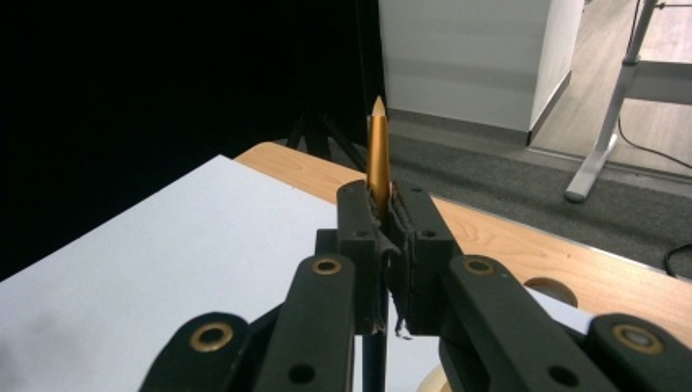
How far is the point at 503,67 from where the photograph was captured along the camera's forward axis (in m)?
1.50

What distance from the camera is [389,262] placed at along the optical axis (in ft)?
0.28

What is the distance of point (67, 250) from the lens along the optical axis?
48.5cm

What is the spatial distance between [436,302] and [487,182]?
4.913 ft

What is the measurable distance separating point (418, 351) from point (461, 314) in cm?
26.7

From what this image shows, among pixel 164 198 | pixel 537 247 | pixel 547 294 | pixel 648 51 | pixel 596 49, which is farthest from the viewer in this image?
pixel 596 49

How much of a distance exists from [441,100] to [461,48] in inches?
10.80

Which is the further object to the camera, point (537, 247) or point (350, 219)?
point (537, 247)

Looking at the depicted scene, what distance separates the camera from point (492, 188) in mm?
1430

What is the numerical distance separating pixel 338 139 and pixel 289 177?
1.01 meters

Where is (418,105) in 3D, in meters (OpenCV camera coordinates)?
(0.383, -0.472, 1.856)

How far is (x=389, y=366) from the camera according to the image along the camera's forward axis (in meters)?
0.30

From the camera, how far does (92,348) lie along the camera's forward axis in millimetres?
356

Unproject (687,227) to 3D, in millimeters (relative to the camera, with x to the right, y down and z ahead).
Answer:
(1105, 104, 1139)

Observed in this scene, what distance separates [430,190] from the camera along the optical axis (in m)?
1.48

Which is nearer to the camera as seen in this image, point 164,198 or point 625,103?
point 164,198

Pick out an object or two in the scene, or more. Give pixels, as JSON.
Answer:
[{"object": "pencil", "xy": [376, 151]}]

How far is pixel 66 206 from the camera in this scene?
0.93 metres
